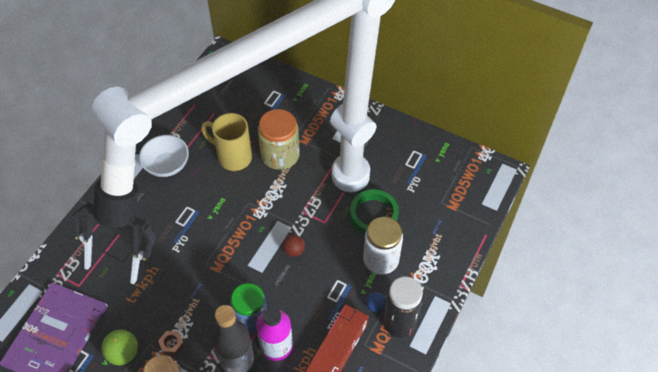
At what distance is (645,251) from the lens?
225.8 cm

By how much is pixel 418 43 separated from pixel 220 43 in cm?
52.5

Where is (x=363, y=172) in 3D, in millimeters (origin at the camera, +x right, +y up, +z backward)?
(70, 28, -1583)

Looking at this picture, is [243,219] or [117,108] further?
[243,219]

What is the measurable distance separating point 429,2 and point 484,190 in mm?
410

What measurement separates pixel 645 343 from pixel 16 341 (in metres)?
1.58

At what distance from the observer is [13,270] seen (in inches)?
87.40

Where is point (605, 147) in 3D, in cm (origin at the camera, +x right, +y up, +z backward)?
(87.0, 12.1, -245.8)

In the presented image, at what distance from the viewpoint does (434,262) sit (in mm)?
1512

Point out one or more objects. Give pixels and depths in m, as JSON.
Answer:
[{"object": "mug", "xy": [233, 149], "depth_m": 1.565}, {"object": "ball", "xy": [375, 302], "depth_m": 1.429}]

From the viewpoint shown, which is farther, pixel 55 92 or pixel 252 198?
pixel 55 92

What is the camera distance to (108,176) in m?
1.15

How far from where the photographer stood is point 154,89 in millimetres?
1110

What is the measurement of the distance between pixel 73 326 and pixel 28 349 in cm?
8.5

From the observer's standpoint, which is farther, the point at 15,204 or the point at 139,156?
the point at 15,204

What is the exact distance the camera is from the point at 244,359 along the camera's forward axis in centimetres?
130.9

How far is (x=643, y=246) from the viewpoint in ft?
7.44

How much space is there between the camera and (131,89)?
8.465ft
